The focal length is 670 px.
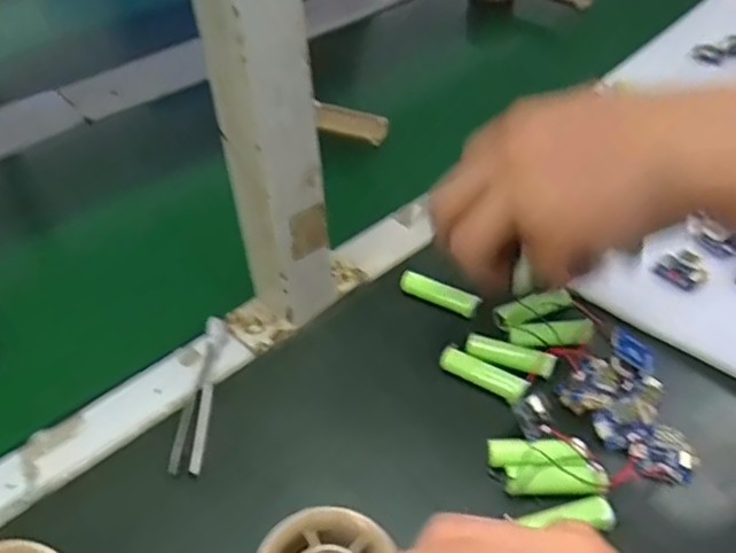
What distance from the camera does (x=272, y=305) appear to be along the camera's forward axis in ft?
1.440

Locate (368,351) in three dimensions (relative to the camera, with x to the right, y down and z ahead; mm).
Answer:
(0, 50, 445)

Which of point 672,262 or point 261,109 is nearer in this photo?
point 261,109

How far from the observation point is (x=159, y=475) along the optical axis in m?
0.363

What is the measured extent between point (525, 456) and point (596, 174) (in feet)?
0.479

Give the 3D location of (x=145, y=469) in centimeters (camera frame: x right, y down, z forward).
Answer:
(-12.1, 10.5, 36.4)

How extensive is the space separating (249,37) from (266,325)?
188 mm

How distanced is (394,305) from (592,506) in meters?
0.174

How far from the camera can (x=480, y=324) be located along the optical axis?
0.435 metres

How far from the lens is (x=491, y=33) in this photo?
0.897 metres

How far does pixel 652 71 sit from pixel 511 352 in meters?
0.654

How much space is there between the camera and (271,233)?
15.08 inches

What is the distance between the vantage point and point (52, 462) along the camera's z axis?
0.371 m

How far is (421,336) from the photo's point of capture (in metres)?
0.443

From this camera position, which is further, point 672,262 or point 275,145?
point 672,262

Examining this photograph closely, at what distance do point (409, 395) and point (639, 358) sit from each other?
142 mm

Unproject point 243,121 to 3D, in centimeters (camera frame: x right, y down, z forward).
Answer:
(-6.3, -7.9, 34.3)

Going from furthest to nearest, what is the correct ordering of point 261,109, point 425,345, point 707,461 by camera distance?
point 425,345, point 707,461, point 261,109

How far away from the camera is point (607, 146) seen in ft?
0.965

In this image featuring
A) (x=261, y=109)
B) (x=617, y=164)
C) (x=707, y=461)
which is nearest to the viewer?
(x=617, y=164)

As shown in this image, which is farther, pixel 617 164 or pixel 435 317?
pixel 435 317

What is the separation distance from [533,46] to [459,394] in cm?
58.9

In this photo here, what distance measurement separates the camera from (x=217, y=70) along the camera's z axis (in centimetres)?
33.2
